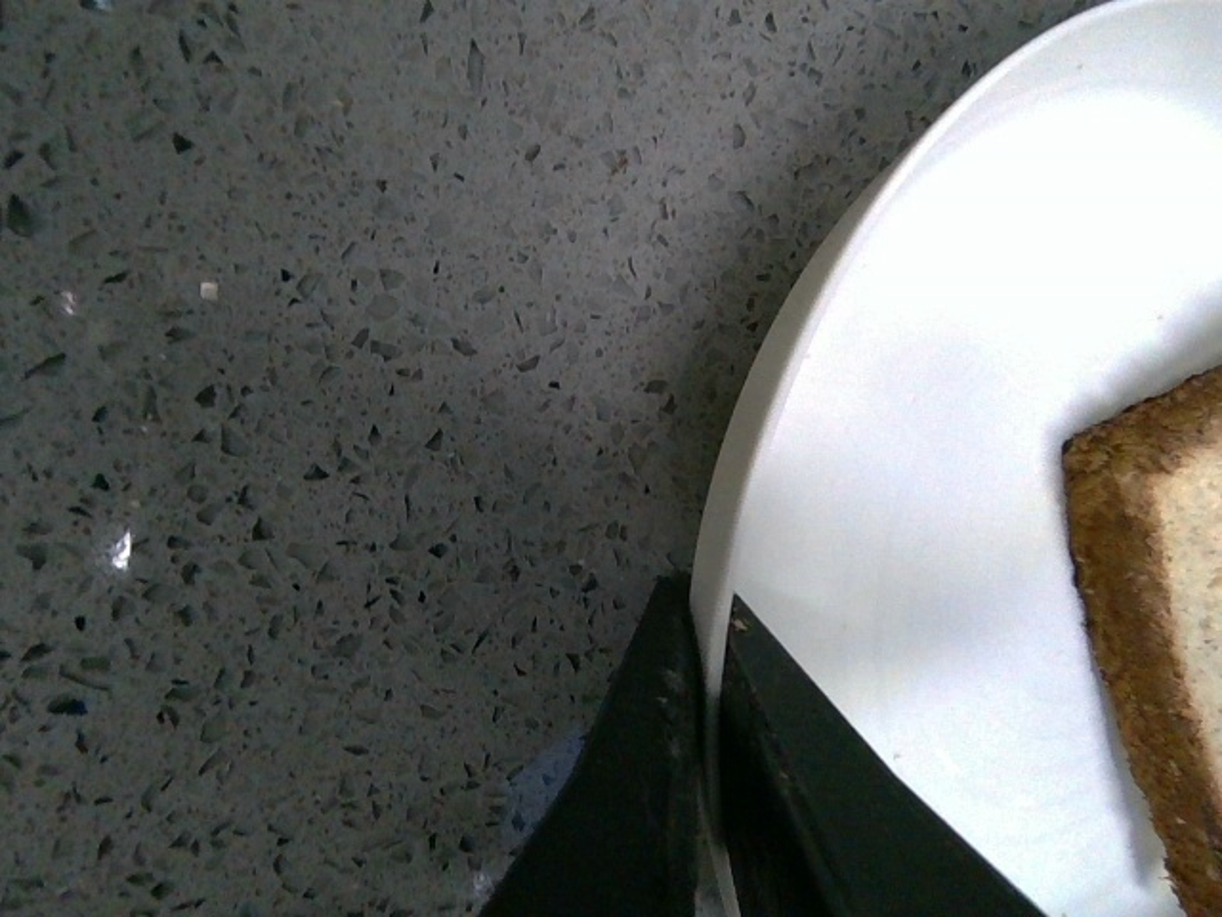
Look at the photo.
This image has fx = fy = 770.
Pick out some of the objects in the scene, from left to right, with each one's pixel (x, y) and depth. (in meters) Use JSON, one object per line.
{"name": "white plate", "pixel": [1045, 260], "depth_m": 0.122}
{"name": "brown bread slice", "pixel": [1144, 484], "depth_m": 0.120}

